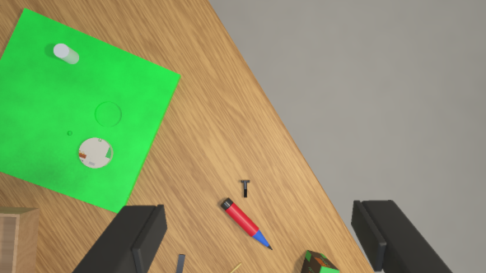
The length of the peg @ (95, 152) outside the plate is 0.7 centimetres.
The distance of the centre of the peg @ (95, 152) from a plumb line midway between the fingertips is 16.7 centimetres.
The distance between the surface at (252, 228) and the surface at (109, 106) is 23.9 centimetres.
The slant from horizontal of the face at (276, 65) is 0 degrees.
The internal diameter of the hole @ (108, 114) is 3.2 centimetres.
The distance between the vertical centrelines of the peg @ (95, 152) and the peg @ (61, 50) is 12.0 centimetres.
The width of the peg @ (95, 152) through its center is 3.7 centimetres.
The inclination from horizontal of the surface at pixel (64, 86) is 0 degrees.
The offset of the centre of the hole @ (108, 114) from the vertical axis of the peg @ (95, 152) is 5.0 centimetres.
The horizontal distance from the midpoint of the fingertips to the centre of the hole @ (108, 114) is 16.8 centimetres.
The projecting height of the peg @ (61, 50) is 2.5 centimetres.
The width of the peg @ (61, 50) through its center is 1.6 centimetres.
